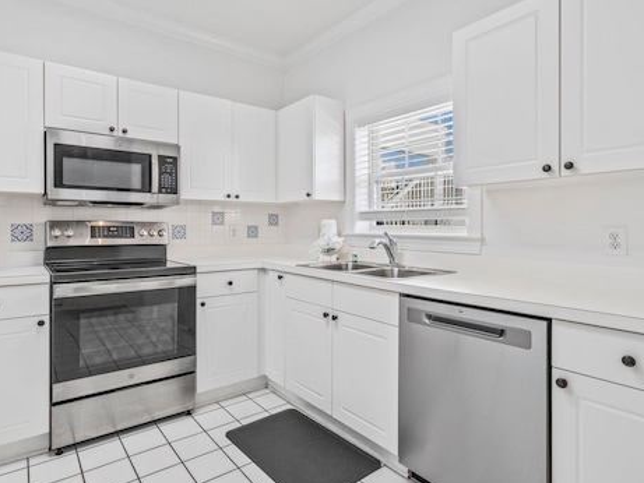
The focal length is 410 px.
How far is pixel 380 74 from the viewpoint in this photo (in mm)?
2734

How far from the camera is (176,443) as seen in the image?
2164 mm

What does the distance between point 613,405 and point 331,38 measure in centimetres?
285

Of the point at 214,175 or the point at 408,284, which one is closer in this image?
the point at 408,284

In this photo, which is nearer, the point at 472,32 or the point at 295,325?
the point at 472,32

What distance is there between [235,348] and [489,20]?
7.57 feet

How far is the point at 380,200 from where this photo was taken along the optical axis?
2.83 m

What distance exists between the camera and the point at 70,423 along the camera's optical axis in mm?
2080

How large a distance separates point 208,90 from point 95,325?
199 cm

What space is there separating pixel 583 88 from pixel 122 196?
2.37 meters

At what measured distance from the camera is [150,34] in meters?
2.87

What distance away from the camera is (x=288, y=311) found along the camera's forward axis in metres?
2.57

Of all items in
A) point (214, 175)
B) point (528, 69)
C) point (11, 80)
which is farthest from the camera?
point (214, 175)

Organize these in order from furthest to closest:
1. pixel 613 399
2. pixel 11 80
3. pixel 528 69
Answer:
pixel 11 80
pixel 528 69
pixel 613 399

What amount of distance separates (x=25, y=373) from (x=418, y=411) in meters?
1.88

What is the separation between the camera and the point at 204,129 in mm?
2820

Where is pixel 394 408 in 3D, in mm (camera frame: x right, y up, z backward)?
(328, -758, -1882)

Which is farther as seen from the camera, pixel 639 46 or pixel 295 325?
pixel 295 325

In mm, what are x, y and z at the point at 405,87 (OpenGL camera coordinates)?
(529, 983, -2565)

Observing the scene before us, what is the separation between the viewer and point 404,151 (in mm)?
2628

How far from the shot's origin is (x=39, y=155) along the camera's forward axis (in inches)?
86.2

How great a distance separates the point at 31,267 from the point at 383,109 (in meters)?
2.38

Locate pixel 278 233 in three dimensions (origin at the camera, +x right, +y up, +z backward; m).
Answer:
(-0.39, 0.07, -3.58)
